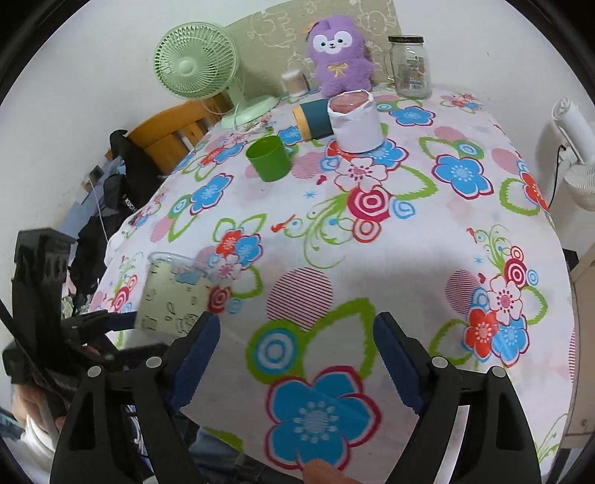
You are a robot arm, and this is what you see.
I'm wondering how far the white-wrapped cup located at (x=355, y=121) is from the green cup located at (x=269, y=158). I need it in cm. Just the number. 11.9
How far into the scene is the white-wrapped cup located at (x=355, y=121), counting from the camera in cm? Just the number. 23.9
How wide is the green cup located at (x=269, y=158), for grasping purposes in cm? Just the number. 4.8
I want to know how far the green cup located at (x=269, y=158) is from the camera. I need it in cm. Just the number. 27.2
